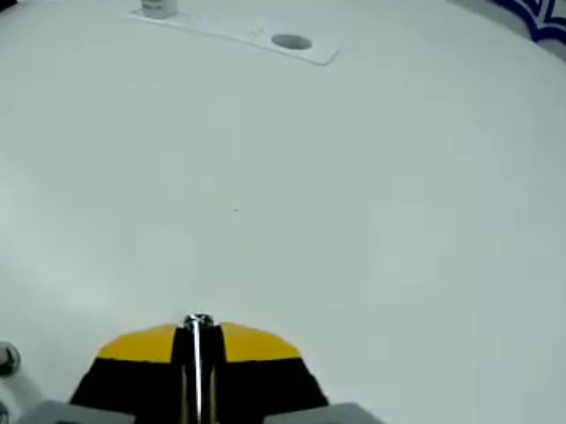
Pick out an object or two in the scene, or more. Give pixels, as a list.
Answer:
- thin metal pin (196, 389)

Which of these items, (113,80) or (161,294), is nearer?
(161,294)

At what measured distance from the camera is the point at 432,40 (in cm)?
39.5

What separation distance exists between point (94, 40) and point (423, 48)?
0.396m

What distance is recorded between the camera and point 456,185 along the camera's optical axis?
20.9 centimetres

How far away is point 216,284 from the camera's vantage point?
14.5cm

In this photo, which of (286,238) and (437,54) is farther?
(437,54)

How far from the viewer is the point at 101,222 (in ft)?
0.503

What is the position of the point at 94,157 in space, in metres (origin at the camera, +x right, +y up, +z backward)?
(-0.114, 0.032, -0.180)

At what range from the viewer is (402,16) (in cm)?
45.0

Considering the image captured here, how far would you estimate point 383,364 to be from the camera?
0.132 m

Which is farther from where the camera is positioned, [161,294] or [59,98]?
[59,98]

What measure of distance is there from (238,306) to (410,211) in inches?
4.43

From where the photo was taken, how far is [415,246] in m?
0.173

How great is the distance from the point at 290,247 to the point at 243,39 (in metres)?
0.241

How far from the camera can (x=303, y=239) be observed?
0.548ft

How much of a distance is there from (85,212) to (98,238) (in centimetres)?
2.0

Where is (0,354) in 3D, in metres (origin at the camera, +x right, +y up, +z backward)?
(-0.106, -0.064, -0.090)
